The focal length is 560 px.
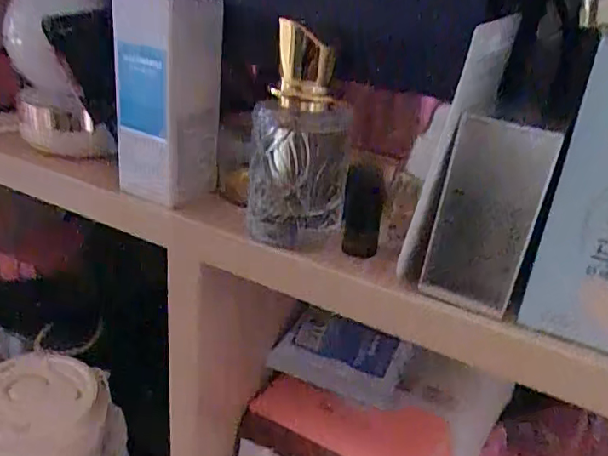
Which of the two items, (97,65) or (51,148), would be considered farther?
(51,148)

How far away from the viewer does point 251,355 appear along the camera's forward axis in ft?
1.20

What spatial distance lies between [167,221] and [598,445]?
15.10 inches

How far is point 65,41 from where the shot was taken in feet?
0.88

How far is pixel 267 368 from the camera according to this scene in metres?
0.36

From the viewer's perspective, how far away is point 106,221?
285 millimetres

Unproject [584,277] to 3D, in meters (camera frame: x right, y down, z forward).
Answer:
(0.095, 0.017, 0.189)

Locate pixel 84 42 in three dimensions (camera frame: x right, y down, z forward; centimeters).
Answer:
(-10.3, -8.7, 26.0)

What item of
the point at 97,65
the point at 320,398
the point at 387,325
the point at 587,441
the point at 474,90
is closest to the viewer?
the point at 474,90

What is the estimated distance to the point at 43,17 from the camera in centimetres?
26.8

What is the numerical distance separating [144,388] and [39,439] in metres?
0.15

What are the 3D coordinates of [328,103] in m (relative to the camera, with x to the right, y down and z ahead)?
(0.010, -0.051, 0.229)

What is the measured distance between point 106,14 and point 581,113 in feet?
0.65

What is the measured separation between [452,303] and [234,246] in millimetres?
96

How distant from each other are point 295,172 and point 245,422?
0.19 meters

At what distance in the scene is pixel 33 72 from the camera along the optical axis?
0.30 meters

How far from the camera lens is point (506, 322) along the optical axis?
207mm

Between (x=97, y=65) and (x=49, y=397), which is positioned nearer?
(x=97, y=65)

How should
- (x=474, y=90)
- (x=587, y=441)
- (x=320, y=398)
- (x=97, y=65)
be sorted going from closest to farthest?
(x=474, y=90) → (x=97, y=65) → (x=320, y=398) → (x=587, y=441)

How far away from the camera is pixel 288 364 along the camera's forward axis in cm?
36.1

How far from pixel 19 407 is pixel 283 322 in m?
0.17

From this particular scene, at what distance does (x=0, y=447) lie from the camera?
338 millimetres

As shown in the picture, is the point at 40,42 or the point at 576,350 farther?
the point at 40,42
